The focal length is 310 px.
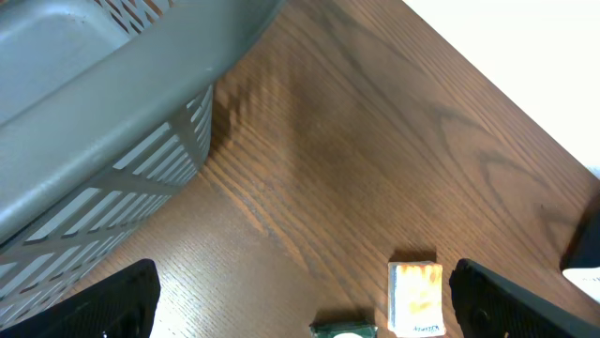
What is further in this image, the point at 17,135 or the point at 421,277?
the point at 421,277

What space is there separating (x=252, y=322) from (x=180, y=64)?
0.295 metres

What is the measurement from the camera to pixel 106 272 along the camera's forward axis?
297mm

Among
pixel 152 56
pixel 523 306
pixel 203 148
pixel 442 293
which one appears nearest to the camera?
pixel 523 306

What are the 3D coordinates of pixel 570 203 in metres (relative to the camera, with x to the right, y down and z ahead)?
(0.361, 0.045, 0.405)

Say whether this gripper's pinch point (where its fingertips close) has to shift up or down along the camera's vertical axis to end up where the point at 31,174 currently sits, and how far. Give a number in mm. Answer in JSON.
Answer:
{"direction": "up", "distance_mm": 33}

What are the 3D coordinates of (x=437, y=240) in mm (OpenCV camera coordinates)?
(162, 85, 363)

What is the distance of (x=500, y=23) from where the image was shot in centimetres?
35.7

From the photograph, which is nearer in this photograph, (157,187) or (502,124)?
(157,187)

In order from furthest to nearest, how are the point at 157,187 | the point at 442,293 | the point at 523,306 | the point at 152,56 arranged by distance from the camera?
the point at 442,293, the point at 157,187, the point at 152,56, the point at 523,306

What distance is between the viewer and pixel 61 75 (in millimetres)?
308

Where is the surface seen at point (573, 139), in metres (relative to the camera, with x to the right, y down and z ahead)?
(0.367, -0.041, 0.407)

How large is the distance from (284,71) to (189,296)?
270 millimetres

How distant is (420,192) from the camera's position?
370 mm

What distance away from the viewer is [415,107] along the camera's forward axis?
0.390m

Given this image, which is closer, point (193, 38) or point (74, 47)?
point (193, 38)

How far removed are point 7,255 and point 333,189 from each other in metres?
0.284

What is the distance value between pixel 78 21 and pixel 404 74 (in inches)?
14.95

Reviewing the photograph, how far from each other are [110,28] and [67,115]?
312 millimetres

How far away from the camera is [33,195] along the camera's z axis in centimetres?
7.4

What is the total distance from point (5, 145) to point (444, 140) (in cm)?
40.7

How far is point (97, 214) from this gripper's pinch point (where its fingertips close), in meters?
0.109

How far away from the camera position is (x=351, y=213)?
351 millimetres

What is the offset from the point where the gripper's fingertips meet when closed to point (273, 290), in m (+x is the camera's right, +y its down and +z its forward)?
(-0.030, 0.094, 0.227)

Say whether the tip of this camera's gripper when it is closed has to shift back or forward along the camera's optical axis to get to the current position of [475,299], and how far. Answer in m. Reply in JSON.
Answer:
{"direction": "back", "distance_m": 0.018}

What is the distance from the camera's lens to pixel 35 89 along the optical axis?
302 mm

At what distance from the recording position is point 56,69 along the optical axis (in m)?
0.308
